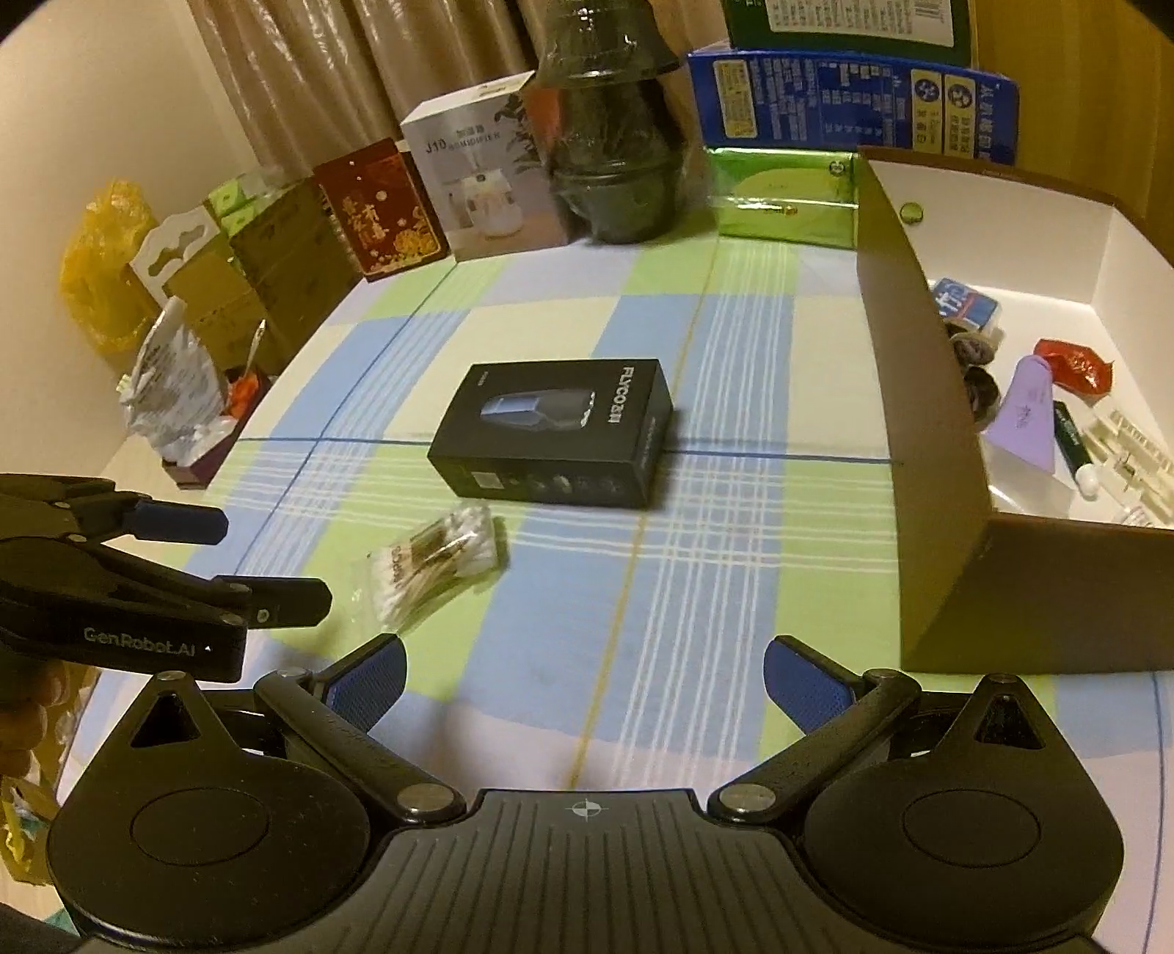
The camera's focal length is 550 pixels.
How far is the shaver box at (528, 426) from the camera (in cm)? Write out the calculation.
True span ≈ 13.4 cm
Edge pixels: (441, 422), (664, 434)
Span in pixels = sqrt((664 - 441)^2 + (434 - 422)^2) = 223 px
Depth = focal length * true span / span in pixels = 550 * 13.4 / 223 = 33.0 cm
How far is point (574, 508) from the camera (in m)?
0.32
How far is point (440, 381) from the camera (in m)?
0.43
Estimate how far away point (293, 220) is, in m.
1.08
